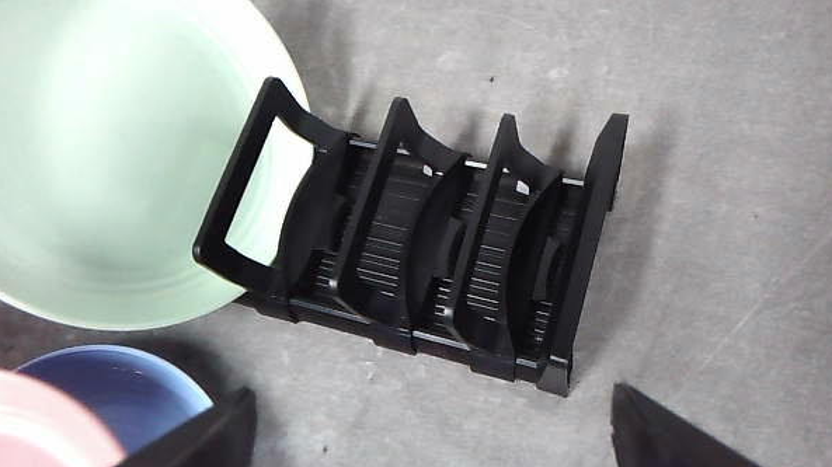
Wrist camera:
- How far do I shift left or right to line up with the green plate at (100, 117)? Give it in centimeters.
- From here, 17.2 centimeters to the left.
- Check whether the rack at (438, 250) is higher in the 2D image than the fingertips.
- Yes.
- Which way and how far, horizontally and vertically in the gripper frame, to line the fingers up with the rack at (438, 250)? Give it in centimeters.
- It's 0.2 centimeters to the right and 5.0 centimeters down in the gripper's frame.
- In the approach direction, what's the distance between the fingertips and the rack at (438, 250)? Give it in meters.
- Approx. 0.218 meters.
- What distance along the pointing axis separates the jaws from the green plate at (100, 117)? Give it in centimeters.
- About 22.6 centimeters along the axis.
